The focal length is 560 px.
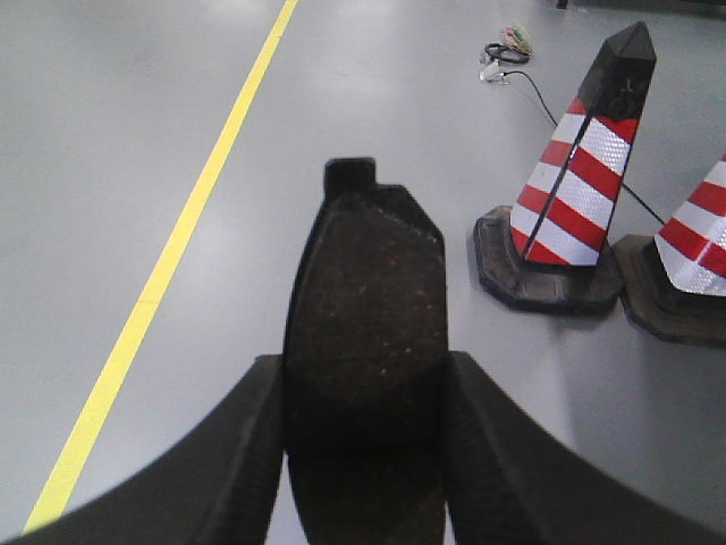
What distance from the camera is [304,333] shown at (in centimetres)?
12.6

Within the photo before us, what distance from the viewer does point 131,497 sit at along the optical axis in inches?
3.04

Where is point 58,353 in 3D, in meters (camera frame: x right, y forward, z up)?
(-0.668, 1.250, -0.220)

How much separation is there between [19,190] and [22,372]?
2.137ft

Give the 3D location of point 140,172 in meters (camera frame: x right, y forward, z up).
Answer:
(-0.671, 1.715, 0.251)

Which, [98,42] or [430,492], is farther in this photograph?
[98,42]

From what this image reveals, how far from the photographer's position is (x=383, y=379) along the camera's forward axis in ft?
0.42

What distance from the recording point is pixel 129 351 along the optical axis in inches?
49.78

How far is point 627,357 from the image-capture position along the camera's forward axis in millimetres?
1336

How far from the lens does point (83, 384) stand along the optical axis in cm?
120.1

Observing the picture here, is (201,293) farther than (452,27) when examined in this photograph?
No

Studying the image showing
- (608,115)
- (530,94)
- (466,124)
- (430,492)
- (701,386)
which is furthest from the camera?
(530,94)

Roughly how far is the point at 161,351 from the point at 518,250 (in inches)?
35.11

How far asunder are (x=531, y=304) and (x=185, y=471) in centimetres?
137.7

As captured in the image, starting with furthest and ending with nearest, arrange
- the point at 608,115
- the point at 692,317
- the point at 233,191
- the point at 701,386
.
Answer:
the point at 233,191 > the point at 692,317 > the point at 701,386 > the point at 608,115

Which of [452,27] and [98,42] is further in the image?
[452,27]

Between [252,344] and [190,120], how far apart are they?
983 millimetres

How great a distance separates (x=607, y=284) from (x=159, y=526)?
58.72 inches

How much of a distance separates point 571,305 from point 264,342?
74.5 cm

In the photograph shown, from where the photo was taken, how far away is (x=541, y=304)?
1.38 meters

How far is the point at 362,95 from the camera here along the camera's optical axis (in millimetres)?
2129

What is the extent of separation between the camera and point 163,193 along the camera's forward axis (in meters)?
1.65

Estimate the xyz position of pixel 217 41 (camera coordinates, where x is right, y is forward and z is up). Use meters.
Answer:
(-0.602, 2.367, 0.894)
